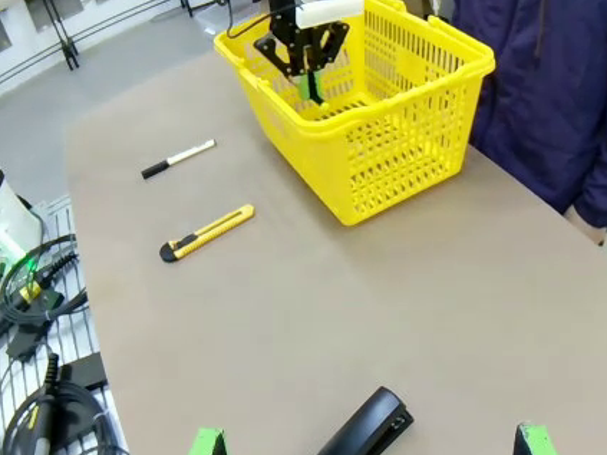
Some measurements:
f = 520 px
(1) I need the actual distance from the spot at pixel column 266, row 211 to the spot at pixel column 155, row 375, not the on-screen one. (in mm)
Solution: 275 mm
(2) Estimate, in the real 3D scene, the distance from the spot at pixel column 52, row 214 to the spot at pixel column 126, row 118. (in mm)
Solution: 288 mm
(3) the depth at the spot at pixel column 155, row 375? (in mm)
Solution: 579 mm
